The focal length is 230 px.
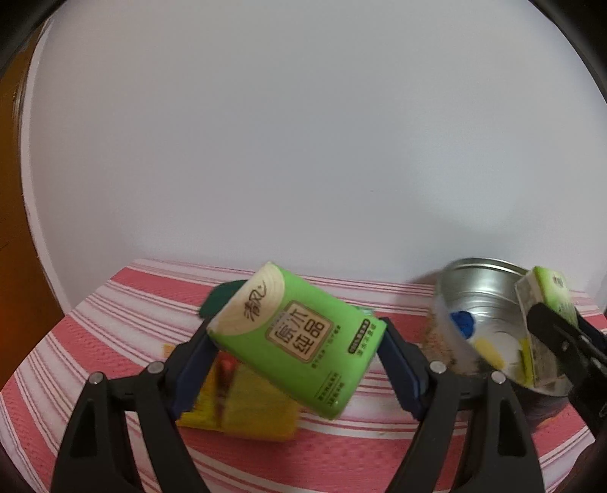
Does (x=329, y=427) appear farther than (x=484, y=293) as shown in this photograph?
No

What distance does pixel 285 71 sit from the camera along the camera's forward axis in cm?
24.3

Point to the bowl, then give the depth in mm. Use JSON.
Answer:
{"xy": [482, 288], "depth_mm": 273}

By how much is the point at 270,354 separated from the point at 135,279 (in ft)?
1.315

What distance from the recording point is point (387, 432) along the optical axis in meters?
0.146

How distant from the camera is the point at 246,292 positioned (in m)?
0.109

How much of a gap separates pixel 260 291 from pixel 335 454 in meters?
0.145

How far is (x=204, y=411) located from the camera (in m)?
0.155

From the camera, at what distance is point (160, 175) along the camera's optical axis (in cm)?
35.8

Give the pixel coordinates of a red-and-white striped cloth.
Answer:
(95, 334)

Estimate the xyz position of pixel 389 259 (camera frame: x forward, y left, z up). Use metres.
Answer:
(0.339, -0.140, 0.003)

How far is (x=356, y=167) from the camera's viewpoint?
0.291 meters

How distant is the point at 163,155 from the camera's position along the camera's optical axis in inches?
13.39

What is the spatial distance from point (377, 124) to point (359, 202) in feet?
0.373

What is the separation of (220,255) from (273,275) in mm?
317

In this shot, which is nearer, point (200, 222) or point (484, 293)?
point (484, 293)

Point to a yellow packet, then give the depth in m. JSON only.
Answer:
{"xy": [242, 413], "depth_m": 0.151}

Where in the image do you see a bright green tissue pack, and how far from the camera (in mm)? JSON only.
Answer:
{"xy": [303, 364], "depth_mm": 88}

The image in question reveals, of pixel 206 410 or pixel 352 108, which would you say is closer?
pixel 206 410

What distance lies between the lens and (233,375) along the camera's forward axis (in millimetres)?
191

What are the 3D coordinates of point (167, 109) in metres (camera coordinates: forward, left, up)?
(0.296, 0.225, 0.264)
